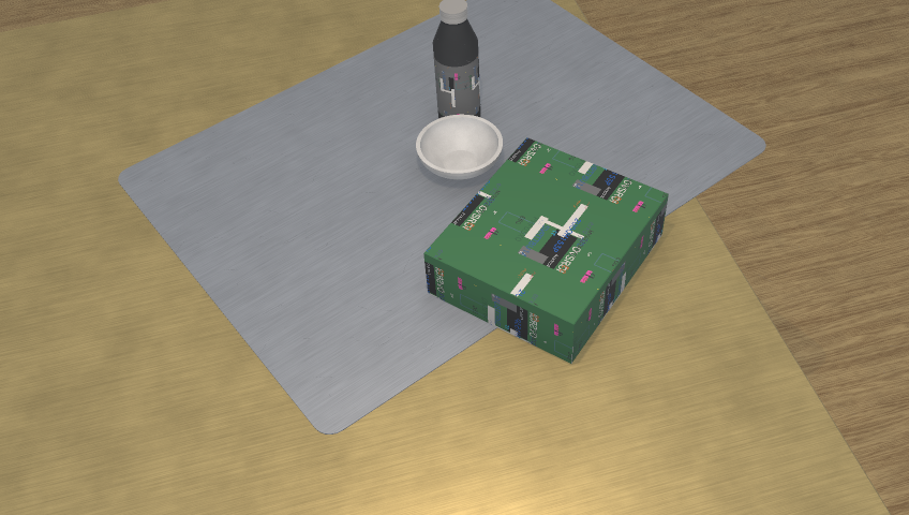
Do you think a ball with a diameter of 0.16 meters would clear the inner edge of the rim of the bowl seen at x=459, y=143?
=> no
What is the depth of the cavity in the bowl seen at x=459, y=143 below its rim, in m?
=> 0.03 meters
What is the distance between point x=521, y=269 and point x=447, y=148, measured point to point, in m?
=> 0.25 meters
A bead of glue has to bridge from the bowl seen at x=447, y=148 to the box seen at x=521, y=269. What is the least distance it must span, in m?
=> 0.03 meters
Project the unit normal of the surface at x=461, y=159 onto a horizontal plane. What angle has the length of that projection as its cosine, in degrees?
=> 90°
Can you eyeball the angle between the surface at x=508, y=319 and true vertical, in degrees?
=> 0°
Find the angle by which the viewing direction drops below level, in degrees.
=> 49°
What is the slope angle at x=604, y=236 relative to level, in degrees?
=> 0°
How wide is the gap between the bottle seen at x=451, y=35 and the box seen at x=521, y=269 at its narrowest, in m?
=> 0.11 meters
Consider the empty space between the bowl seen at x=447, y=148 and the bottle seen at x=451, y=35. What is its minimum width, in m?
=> 0.01 meters
